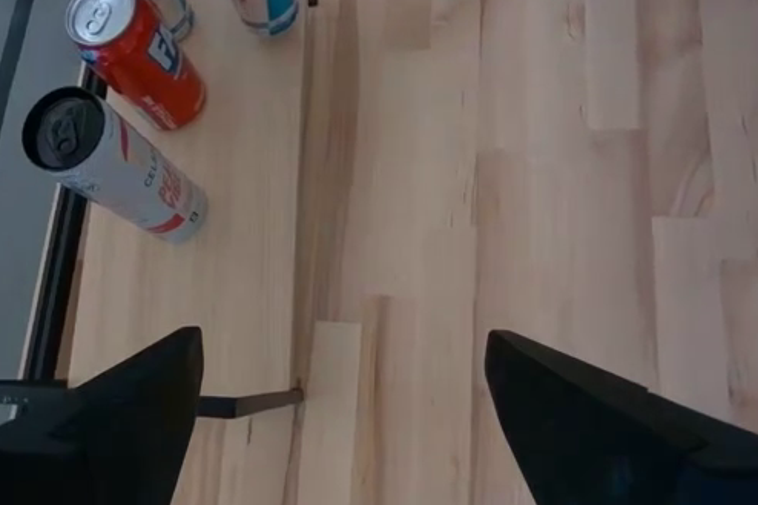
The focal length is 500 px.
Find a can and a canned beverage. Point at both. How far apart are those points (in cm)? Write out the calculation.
Can: pixel (132, 52), depth ≈ 35.9 cm
Canned beverage: pixel (82, 143), depth ≈ 29.2 cm
Gap across the image ≈ 8.4 cm
Depth gap = 35.9 - 29.2 = 6.7 cm
Distance = √(gap across the image² + depth gap²) = √(8.4² + 6.7²) = 10.7 cm
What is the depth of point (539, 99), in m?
0.448
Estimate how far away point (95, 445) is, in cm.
6.0
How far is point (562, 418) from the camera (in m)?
0.083
